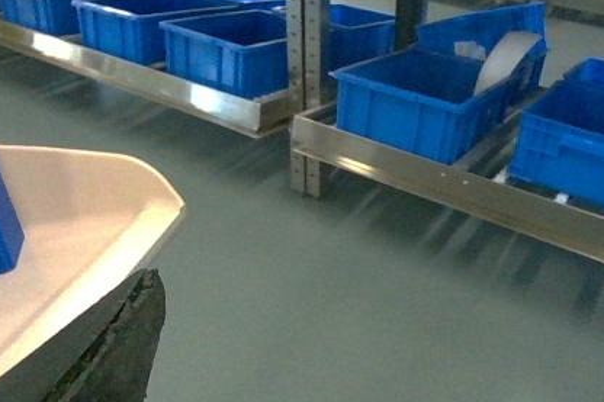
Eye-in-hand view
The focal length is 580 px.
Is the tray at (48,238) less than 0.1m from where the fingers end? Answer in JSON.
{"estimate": false}
